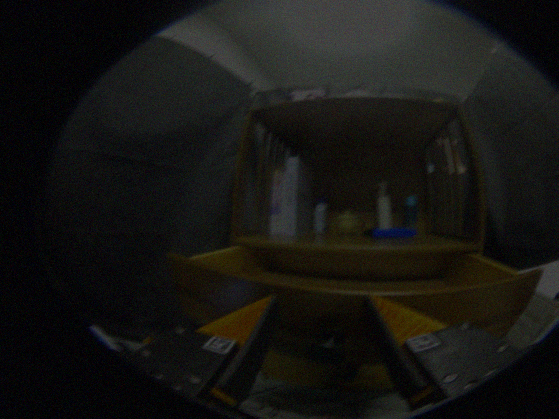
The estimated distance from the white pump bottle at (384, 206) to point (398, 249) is 28.4 cm.
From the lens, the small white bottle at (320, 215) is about 55.0 cm away.
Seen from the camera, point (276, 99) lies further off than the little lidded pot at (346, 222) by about 80.4 cm.
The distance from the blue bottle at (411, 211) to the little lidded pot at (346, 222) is 21.0 cm.
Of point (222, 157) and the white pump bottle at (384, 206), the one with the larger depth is point (222, 157).
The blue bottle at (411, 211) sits 47.9 cm from the camera.
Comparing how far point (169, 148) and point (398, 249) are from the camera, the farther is point (169, 148).
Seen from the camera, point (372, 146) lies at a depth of 59.9 cm.
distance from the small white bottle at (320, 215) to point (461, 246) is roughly 38.9 cm
